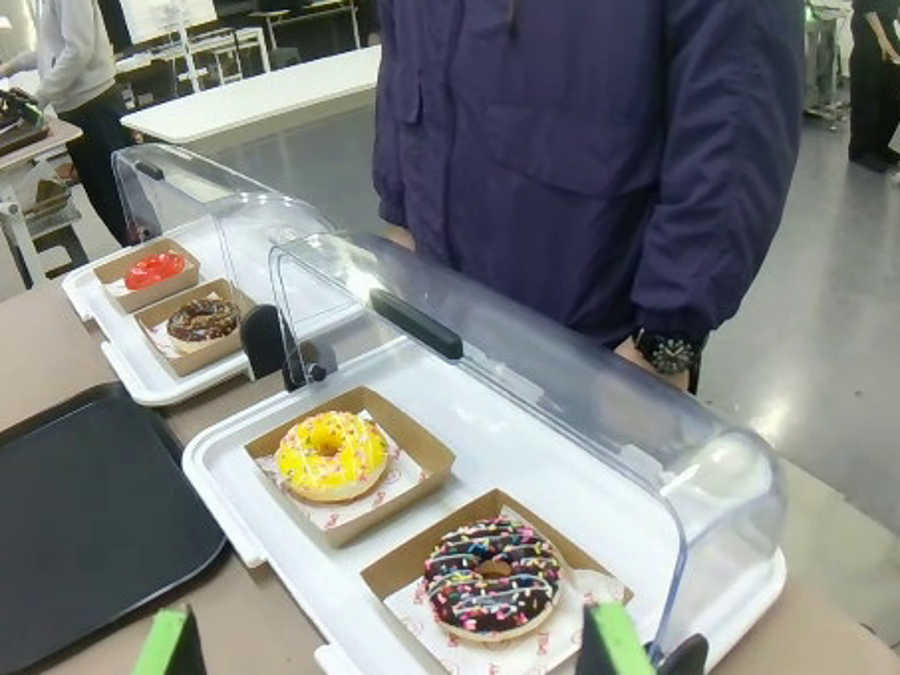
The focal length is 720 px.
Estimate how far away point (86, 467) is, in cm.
68.4
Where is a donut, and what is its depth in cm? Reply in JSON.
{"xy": [491, 574], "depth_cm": 46.0}
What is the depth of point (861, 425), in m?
1.65
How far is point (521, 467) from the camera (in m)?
0.59
